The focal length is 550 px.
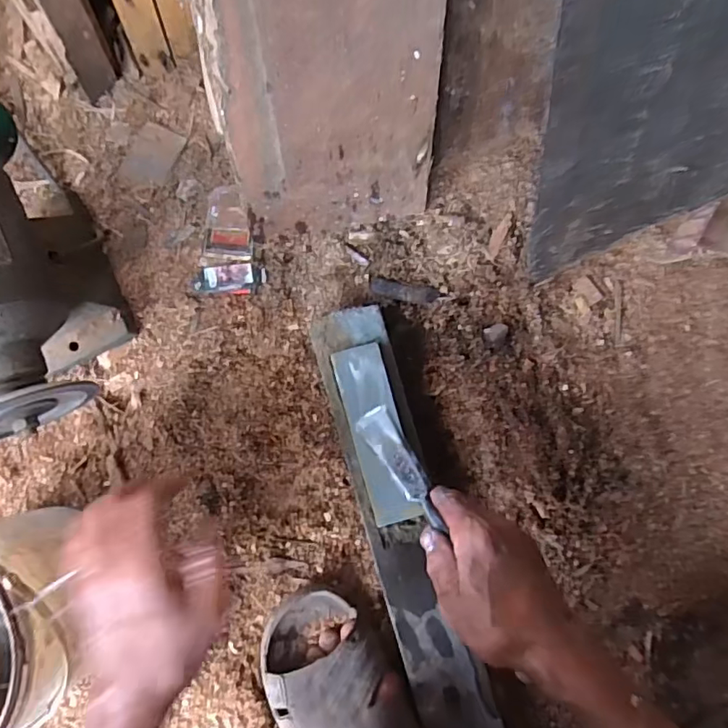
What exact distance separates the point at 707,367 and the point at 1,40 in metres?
0.854

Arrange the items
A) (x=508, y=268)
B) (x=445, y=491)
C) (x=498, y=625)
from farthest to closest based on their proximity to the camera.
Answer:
1. (x=508, y=268)
2. (x=445, y=491)
3. (x=498, y=625)

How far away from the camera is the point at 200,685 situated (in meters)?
0.551

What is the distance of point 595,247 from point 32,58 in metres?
0.649

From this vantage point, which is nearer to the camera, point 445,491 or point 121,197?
point 445,491

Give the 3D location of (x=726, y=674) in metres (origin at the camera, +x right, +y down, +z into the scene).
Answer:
(0.383, 0.328, 0.576)

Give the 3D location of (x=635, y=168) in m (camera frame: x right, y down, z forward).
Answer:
(0.242, -0.174, 0.486)

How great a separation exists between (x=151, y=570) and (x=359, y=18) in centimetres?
42.0

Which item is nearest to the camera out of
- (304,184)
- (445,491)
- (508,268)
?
(445,491)

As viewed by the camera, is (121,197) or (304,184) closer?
(304,184)

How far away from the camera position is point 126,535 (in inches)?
13.93

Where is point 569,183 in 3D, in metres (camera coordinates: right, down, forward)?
(0.178, -0.156, 0.472)

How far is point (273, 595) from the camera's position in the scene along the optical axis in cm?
55.8

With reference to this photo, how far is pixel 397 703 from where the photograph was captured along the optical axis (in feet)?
1.699

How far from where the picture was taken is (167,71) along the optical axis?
0.606 metres

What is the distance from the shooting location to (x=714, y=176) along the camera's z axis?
1.789 feet

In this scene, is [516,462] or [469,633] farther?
[516,462]

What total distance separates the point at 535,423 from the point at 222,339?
338 mm

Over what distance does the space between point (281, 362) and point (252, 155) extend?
20.8 centimetres

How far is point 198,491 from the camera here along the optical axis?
0.559 m

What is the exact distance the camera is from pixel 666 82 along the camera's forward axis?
410 mm

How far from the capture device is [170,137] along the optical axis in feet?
1.962

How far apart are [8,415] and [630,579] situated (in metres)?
0.614
